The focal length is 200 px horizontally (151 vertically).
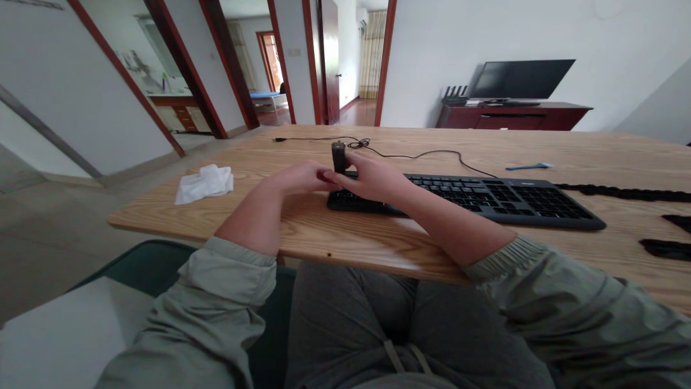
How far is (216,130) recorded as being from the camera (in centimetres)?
252.8

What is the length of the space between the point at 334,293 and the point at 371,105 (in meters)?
6.077

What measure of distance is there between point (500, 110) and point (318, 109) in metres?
2.030

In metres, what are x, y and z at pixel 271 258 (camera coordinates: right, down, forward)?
(-0.097, 0.107, 0.260)

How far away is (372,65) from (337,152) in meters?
6.559

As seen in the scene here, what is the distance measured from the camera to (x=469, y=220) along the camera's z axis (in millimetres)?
237

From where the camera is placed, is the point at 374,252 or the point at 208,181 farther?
the point at 208,181

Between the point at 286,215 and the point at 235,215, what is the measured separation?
9.4 cm

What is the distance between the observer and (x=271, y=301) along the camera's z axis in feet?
1.777

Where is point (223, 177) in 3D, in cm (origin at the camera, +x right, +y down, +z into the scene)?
(-28.7, -5.4, 44.0)

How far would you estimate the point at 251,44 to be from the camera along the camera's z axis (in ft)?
13.424

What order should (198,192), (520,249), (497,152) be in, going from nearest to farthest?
1. (520,249)
2. (198,192)
3. (497,152)

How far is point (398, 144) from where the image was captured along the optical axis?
622 mm

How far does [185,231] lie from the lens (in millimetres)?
320

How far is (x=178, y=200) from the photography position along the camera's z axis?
1.255 ft

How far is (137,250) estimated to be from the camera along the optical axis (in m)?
0.683

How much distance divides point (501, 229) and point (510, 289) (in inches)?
2.83

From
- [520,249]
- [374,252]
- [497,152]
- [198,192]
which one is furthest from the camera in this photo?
[497,152]

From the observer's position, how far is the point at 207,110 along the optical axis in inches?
88.31

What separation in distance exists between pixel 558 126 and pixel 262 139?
2.708m

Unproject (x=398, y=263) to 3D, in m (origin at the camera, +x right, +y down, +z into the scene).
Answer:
(0.068, 0.116, 0.276)

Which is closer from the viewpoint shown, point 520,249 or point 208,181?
point 520,249
